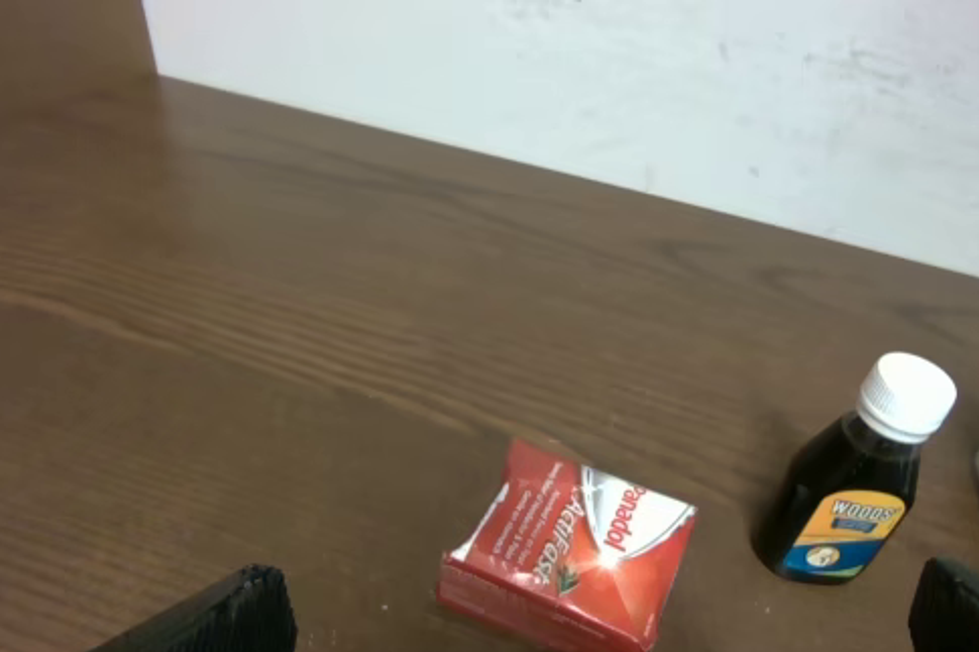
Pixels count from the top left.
Which direction must the white cap @ 907,392 be moved, horizontally, to be centred in the photograph? Answer: left
Where is the white cap @ 907,392 relative to the red box @ 562,572 in the image, left or right? Answer: right
The small dark bottle @ 844,503 stays put; if you carried the red box @ 562,572 there, would you move it right or left across the image? Answer: right
Starting at the small dark bottle @ 844,503 in the picture, would you move down or up to reach the white cap @ 907,392? Answer: up
In the image, to move the red box @ 562,572 to the white cap @ 907,392, is the direction down or up? Answer: up
